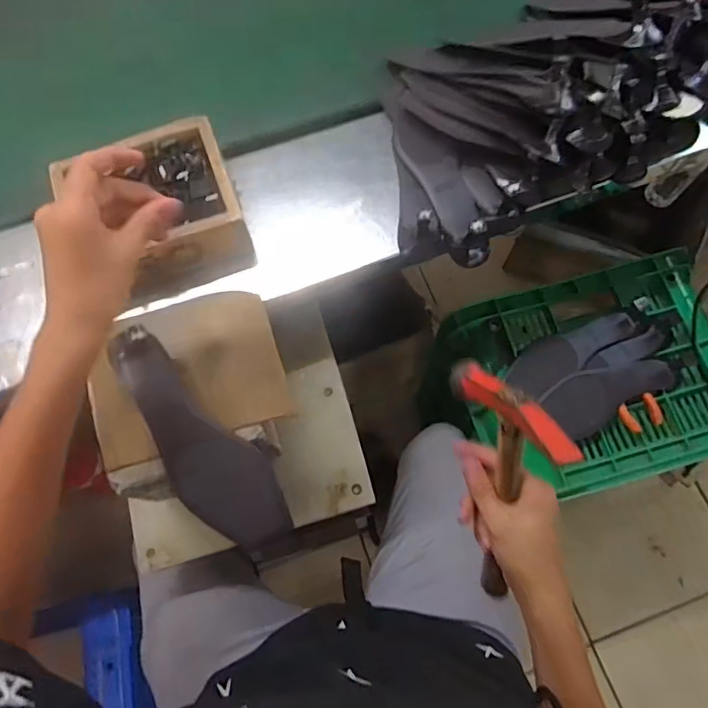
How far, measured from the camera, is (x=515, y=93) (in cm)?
61.0

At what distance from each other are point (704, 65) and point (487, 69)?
236 mm

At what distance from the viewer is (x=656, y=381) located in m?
0.757

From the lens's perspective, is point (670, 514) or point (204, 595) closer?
point (204, 595)

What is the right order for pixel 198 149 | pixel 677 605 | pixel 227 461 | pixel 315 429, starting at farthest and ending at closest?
pixel 677 605, pixel 315 429, pixel 198 149, pixel 227 461

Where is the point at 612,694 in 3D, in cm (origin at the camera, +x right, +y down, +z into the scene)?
(56.3, 74.2, 116.8)

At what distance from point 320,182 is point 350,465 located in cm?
34.3

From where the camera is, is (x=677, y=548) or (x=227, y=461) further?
(x=677, y=548)

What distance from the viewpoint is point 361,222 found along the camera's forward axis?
62.9 centimetres

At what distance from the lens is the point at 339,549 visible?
1.247m

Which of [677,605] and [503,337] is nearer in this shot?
[503,337]

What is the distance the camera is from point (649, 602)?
1.235 m

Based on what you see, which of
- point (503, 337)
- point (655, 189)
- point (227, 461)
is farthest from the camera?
point (655, 189)

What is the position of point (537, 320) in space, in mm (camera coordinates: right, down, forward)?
(278, -51, 812)

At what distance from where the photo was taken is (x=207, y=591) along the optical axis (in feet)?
2.232

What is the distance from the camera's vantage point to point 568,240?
1.253 m

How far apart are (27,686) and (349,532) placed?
38.69 inches

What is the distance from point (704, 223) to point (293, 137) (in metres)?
1.037

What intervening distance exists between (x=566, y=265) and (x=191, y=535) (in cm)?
106.0

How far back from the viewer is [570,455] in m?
0.381

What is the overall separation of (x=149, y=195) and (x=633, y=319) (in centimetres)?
68.3

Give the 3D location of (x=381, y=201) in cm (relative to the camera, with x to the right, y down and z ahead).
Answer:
(3.3, -17.9, 63.0)

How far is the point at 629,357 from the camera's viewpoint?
2.526 ft
